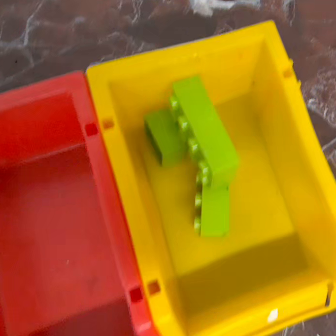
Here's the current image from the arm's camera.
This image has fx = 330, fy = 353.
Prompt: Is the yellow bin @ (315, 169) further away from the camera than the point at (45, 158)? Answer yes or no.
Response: no

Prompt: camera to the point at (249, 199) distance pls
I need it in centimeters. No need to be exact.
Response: ~25 cm

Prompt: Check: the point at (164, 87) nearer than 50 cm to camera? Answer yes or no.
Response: yes

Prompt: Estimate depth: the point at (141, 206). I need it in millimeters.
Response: ~183 mm

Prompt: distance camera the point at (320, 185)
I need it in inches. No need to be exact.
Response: ~7 in

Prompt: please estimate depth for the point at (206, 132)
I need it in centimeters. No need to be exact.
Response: ~20 cm

